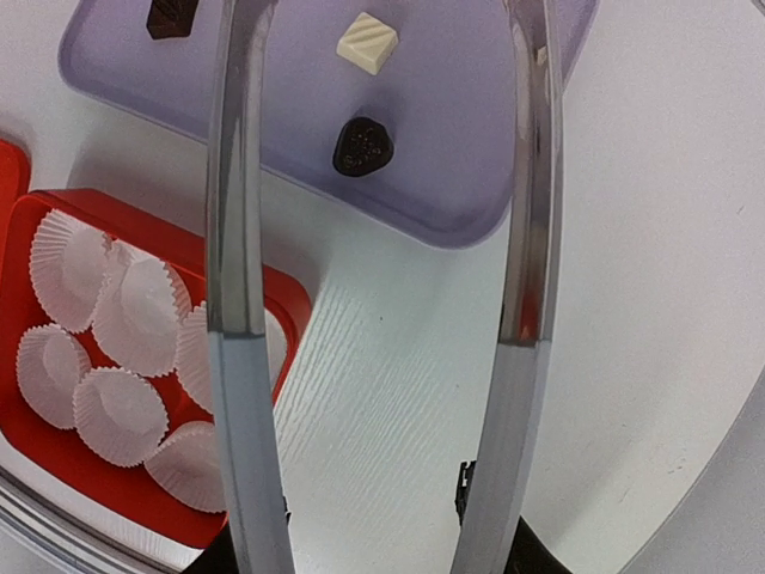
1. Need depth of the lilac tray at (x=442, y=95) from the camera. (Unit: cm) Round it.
Approx. 21 cm.
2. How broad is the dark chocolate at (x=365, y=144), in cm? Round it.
Approx. 3 cm.
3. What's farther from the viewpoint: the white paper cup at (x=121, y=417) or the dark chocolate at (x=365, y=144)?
The white paper cup.
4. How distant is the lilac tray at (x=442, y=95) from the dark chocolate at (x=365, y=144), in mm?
Approx. 56 mm.
